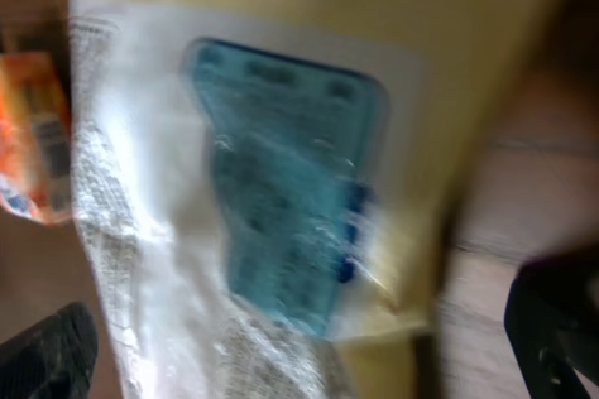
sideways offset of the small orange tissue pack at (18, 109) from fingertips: Left: 114 mm
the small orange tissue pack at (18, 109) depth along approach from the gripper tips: 93 mm
